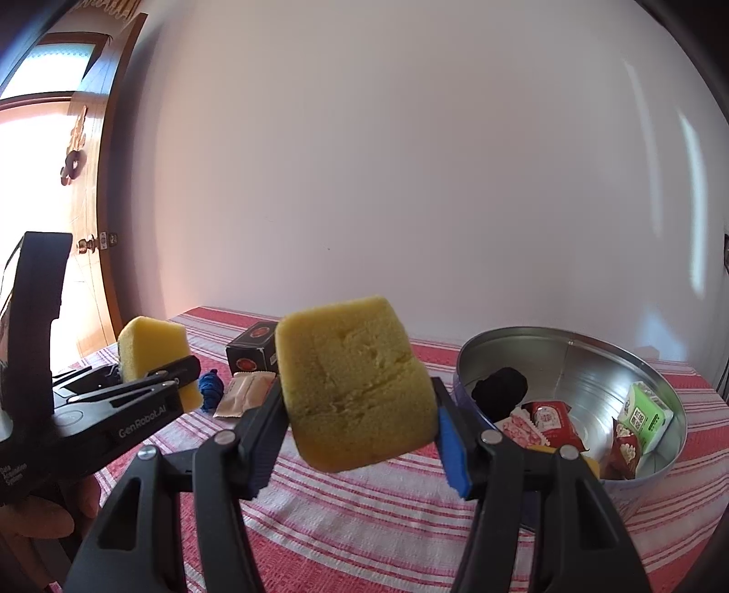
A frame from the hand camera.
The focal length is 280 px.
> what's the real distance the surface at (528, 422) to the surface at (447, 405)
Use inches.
Approximately 6.9 in.
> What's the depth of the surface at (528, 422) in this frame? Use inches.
Approximately 7.9 in.
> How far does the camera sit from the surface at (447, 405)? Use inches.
Approximately 3.6 in.
